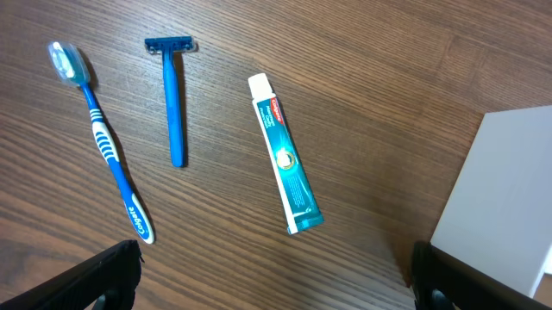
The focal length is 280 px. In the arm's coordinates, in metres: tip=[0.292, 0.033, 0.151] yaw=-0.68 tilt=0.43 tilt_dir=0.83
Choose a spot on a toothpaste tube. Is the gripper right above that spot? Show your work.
Toothpaste tube: pixel (304, 215)
Going straight down, the gripper lands at: (270, 187)
Gap right in the image ≈ 0.030 m
Gap up in the image ≈ -0.025 m
Image right, in the arm's axes = (cos(yaw), sin(yaw)) = (cos(-0.68), sin(-0.68)) = (0.778, -0.629)
Image up, in the arm's axes = (-sin(yaw), cos(yaw)) = (0.629, 0.778)
Move = gap right × image right + gap up × image up = 0.030 × (0.778, -0.629) + (-0.025) × (0.629, 0.778) = (0.008, -0.038) m
New position = tip + move = (0.292, 0.033) + (0.008, -0.038) = (0.300, -0.005) m
Distance to move = √(0.008² + (-0.038)²) = 0.039 m
Lined up (within 0.02 m)? 0.039 ≥ 0.02, so no
